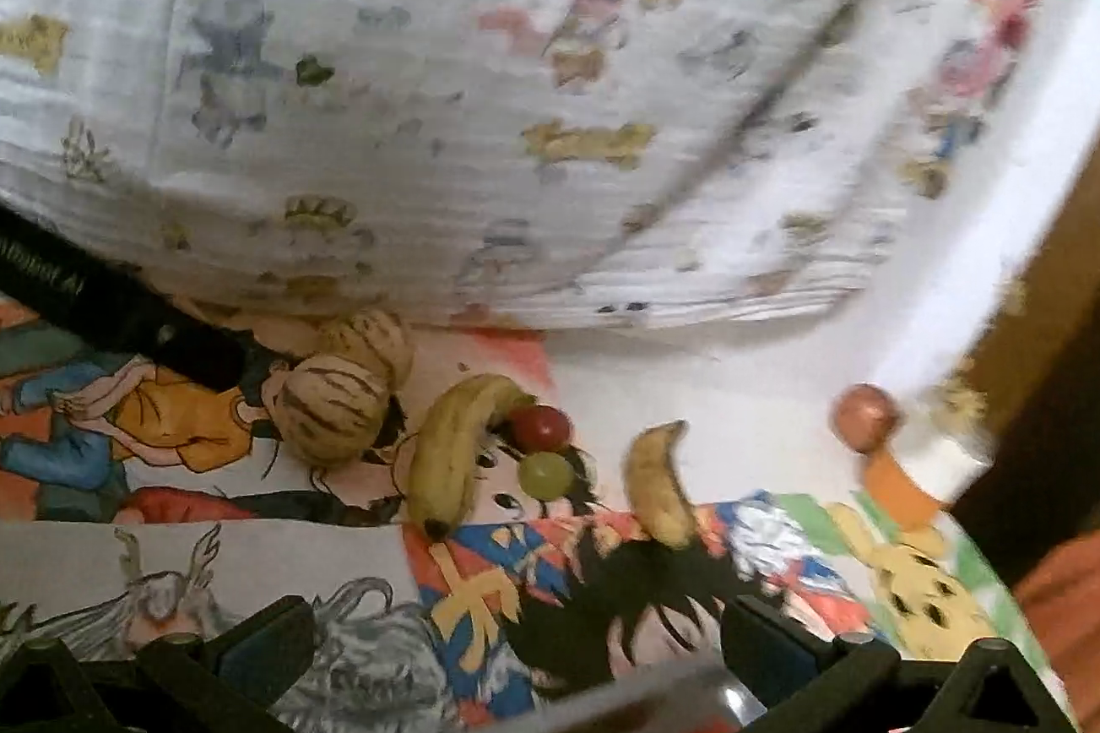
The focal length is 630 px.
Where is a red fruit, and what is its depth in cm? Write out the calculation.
Pixel: (536, 426)
Opposite edges: (509, 430), (572, 426)
Size in pixels = sqrt((572 - 509)^2 + (430 - 426)^2) = 63 px
True size ≈ 3.4 cm
Depth = focal length * true size / size in pixels = 630 * 3.4 / 63 = 34.0 cm
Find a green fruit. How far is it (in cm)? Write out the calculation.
Pixel: (545, 475)
Opposite edges: (519, 483), (572, 470)
Size in pixels = sqrt((572 - 519)^2 + (483 - 470)^2) = 55 px
True size ≈ 2.8 cm
Depth = focal length * true size / size in pixels = 630 * 2.8 / 55 = 32.1 cm
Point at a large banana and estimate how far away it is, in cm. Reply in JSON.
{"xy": [442, 479], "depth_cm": 27.6}
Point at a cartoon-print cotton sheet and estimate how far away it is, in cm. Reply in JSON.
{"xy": [536, 98], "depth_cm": 27.7}
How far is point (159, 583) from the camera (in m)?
0.209
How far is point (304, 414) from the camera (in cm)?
26.2
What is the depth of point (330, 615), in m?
0.232
